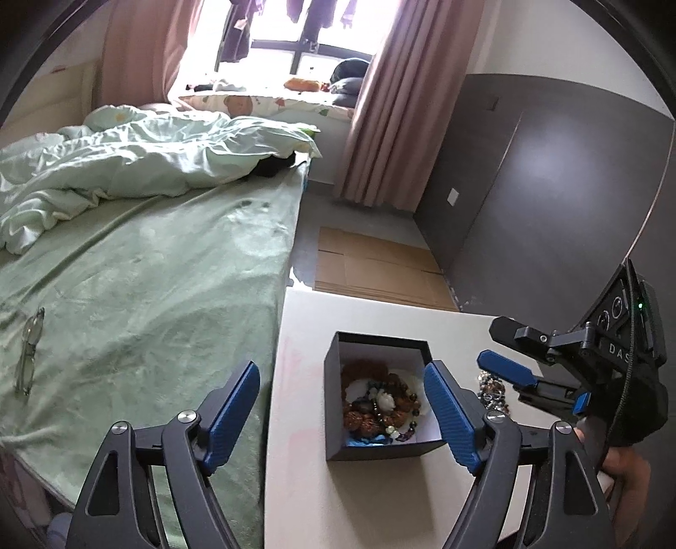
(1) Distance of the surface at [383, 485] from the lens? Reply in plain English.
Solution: The depth is 7.5 inches.
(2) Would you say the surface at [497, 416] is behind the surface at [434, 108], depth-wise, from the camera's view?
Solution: No
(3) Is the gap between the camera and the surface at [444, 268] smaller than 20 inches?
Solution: No
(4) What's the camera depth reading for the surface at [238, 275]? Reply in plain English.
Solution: Somewhere near 13.5 inches.
